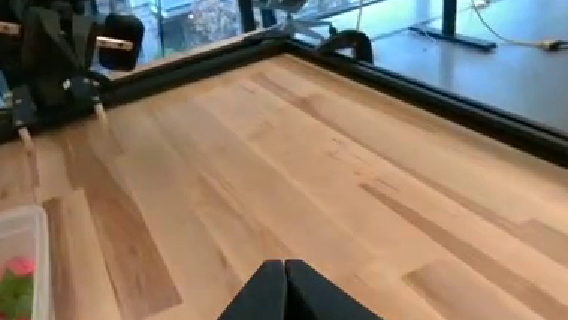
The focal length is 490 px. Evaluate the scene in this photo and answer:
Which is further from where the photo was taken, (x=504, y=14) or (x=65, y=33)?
(x=504, y=14)

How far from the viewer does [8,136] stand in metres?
0.663

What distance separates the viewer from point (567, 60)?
9.149 feet

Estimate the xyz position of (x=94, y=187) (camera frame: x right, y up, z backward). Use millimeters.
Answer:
(-202, -29, -501)

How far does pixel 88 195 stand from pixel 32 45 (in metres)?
0.160

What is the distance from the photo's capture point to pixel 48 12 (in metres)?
0.481

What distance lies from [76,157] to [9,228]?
21.8 cm

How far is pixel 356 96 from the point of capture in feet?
1.998

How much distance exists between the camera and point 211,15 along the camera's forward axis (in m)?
3.536

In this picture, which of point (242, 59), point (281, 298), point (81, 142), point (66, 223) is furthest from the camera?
point (242, 59)

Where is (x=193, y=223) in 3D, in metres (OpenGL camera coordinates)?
(-0.080, -0.056, -0.417)

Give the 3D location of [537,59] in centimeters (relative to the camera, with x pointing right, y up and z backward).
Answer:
(139.5, 55.3, -287.3)

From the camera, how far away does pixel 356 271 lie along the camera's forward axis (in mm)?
340

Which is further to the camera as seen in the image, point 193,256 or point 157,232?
point 157,232

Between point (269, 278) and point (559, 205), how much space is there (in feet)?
1.144

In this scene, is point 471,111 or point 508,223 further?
point 471,111

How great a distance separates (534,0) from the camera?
3700mm

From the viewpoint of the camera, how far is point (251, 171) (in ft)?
1.591

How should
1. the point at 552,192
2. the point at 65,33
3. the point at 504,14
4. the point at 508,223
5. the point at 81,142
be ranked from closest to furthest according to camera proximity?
the point at 508,223
the point at 552,192
the point at 65,33
the point at 81,142
the point at 504,14

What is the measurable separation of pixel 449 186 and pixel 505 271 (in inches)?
4.22

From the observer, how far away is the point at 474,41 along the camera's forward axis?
319.1cm

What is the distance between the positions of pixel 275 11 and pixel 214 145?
3149mm

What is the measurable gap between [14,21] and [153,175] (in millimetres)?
208
